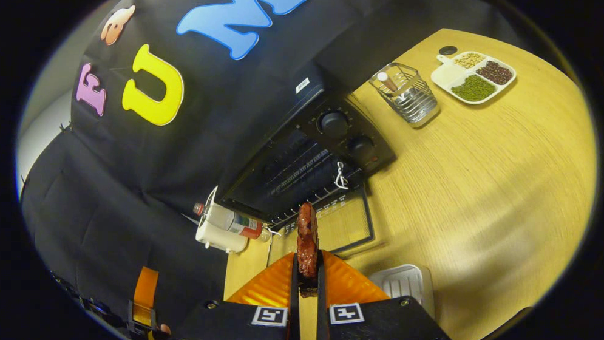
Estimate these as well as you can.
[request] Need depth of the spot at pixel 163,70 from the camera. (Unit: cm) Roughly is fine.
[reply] 44 cm
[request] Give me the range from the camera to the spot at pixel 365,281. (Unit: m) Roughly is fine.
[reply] 0.09 m
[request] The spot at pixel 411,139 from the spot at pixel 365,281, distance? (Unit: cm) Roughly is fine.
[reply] 29 cm
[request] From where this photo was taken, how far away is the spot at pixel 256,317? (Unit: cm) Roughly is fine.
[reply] 5 cm
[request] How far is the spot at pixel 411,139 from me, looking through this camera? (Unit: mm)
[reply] 292 mm
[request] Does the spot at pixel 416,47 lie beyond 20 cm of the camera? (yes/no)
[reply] Yes
